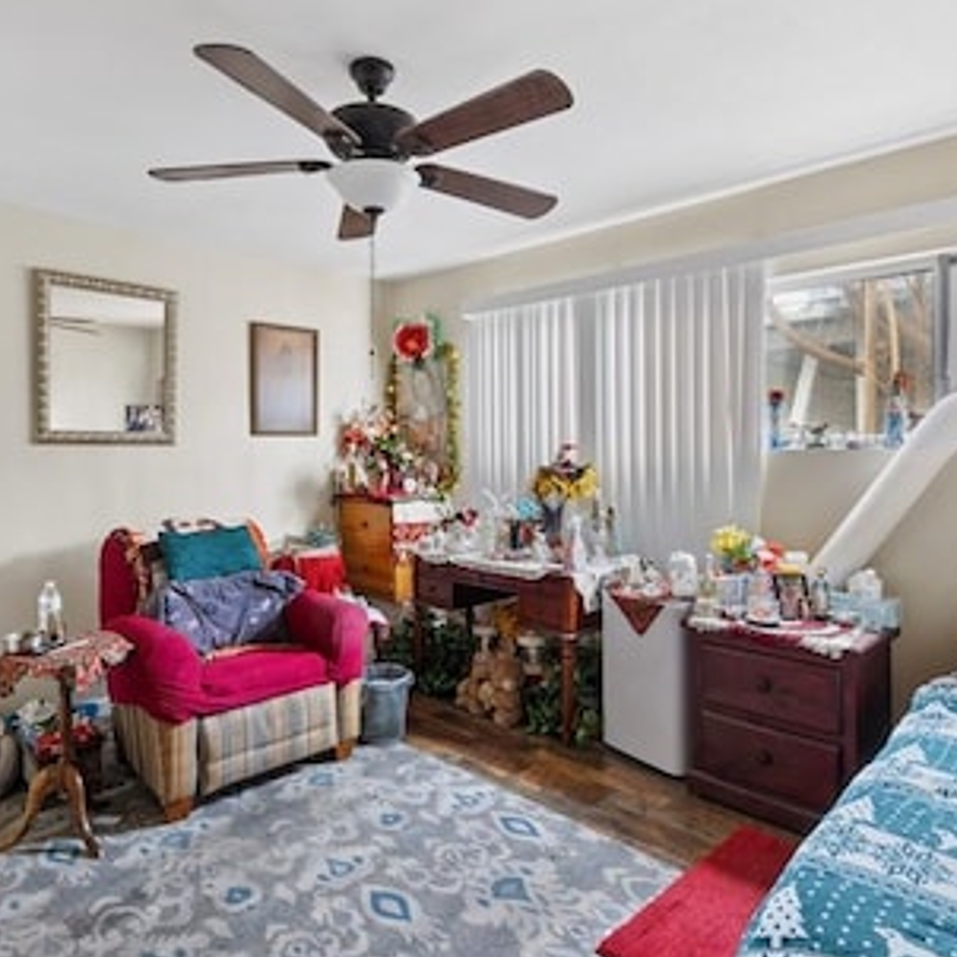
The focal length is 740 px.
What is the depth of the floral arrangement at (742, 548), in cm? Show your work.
Opposite edges: (709, 549), (783, 549)
Physical span ≈ 30.3 cm
Span in the image = 783 − 709 = 74 px
Depth = focal length × physical span / span in the image = 740 × 30.3 / 74 = 303.0 cm
